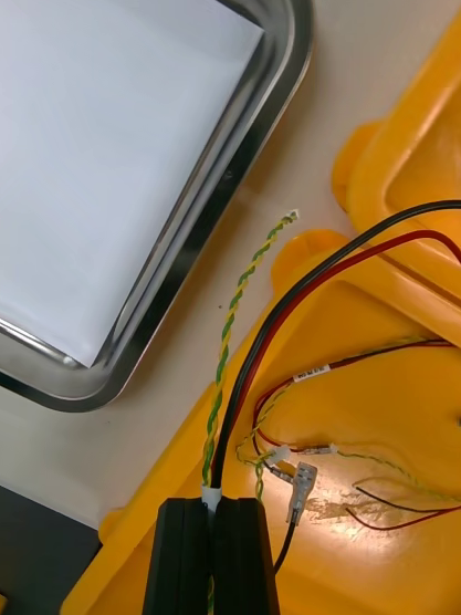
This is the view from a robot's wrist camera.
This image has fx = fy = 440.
Operator: Camera distance of the point at (426, 138)? (in m) Answer in a sentence.
Robot: Along the camera's viewing axis, the point at (426, 138) is 0.225 metres out.
Operator: In terms of distance to the camera, which is greater: the point at (112, 312) or the metal tray at pixel (284, 66)? Answer in a sentence.
Robot: Of the pair the point at (112, 312) and the metal tray at pixel (284, 66), the one farther out is the point at (112, 312).
Operator: Find the distance between the point at (81, 38) and the camera. (in m) Answer in a sentence.
Robot: The z-distance from the camera to the point at (81, 38) is 0.207 metres.
Operator: What's the distance to the point at (43, 226) from the camera position? (in m) Tell me briefly.
Robot: The point at (43, 226) sits 0.242 metres from the camera.
Operator: What is the distance between the camera and the point at (417, 44)? (in m) Answer in a sentence.
Robot: From where the picture was taken, the point at (417, 44) is about 0.211 metres away.
Operator: Looking at this photo, what's the depth of the point at (34, 444)? (in m) Answer in a sentence.
Robot: The camera sees the point at (34, 444) at a depth of 0.309 metres.
Operator: depth from camera for the point at (231, 298)
(in m) Answer in a sentence.
Robot: The distance from the camera to the point at (231, 298) is 0.263 metres.
